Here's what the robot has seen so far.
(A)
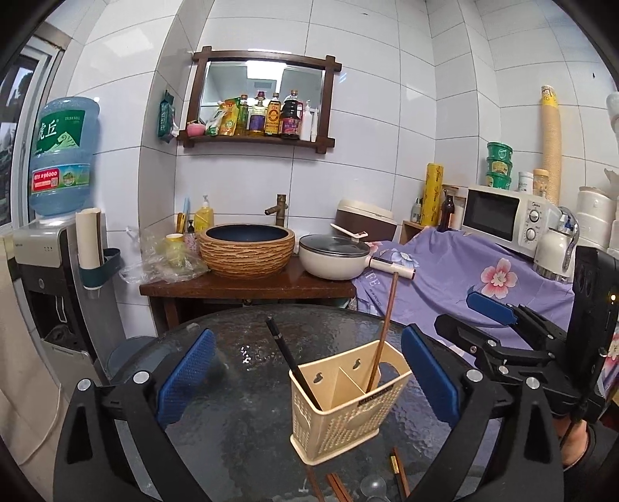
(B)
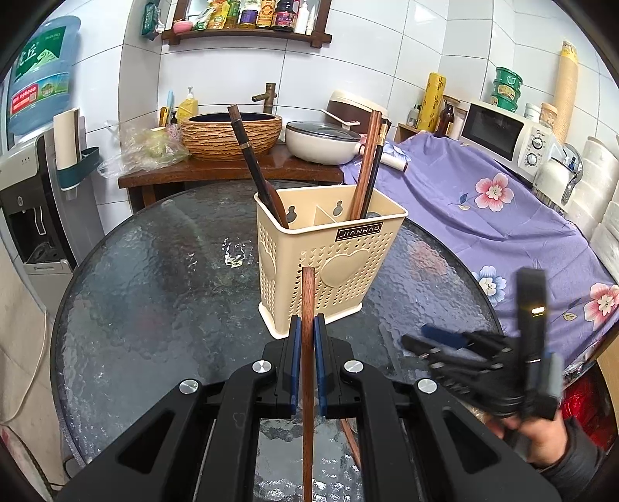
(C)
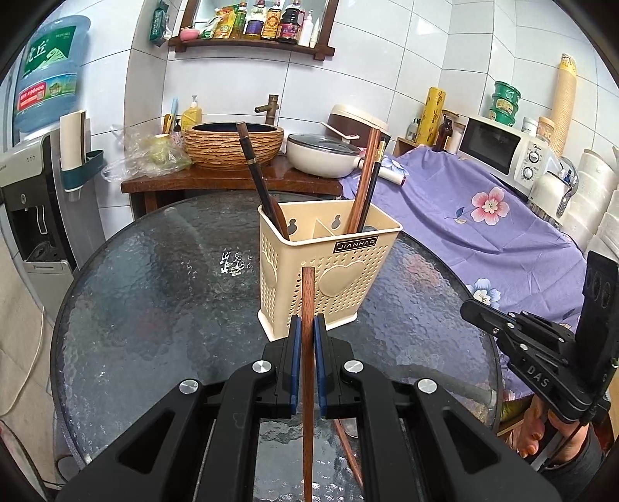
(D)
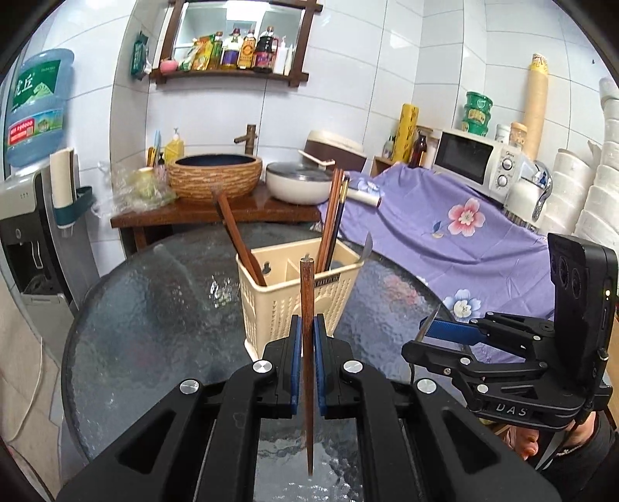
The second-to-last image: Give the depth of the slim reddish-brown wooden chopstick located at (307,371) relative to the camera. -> Approximately 11.8 centimeters
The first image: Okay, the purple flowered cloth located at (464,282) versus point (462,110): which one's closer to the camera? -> The purple flowered cloth located at (464,282)
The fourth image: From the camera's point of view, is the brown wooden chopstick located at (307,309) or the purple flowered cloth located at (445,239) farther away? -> The purple flowered cloth
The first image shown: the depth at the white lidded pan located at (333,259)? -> Approximately 83.3 centimeters
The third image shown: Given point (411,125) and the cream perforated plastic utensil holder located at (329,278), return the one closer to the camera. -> The cream perforated plastic utensil holder located at (329,278)
